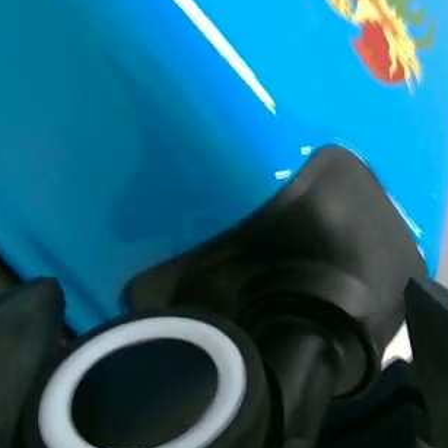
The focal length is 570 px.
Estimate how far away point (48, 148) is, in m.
0.152
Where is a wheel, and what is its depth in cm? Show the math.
Pixel: (143, 423)
Edge pixels: (29, 446), (269, 398)
Span in the image = √((269 - 29)² + (446 - 398)²) = 245 px
True span ≈ 4.6 cm
Distance = focal length × true span / span in the image = 570 × 4.6 / 245 = 10.7 cm
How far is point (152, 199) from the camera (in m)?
0.150
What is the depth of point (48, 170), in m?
0.155
